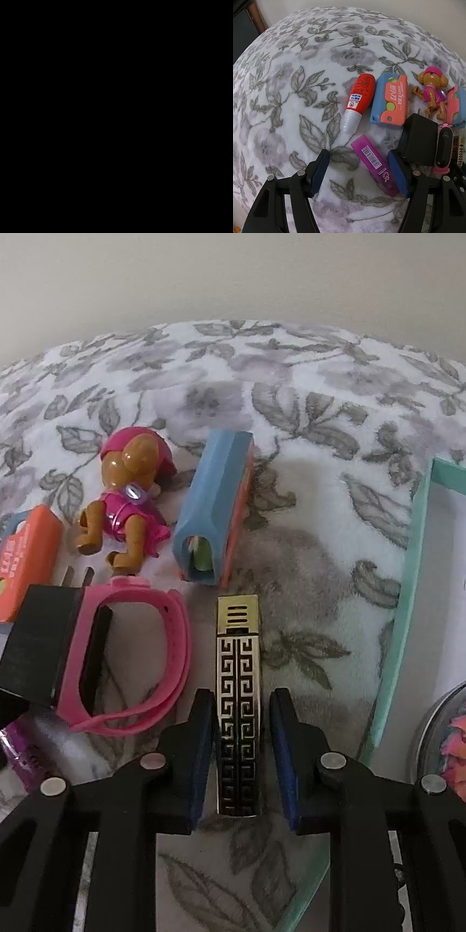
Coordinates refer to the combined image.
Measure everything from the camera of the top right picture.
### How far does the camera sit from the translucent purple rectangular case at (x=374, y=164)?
About 103 mm.

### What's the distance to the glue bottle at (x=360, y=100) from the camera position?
About 115 mm.

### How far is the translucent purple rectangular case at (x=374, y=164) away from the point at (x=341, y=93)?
About 95 mm.

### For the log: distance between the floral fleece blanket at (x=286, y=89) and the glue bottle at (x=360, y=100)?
About 119 mm.

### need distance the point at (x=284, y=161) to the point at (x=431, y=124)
About 185 mm.

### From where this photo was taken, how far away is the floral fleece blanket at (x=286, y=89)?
About 150 mm.

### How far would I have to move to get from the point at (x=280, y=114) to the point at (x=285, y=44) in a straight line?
About 197 mm.

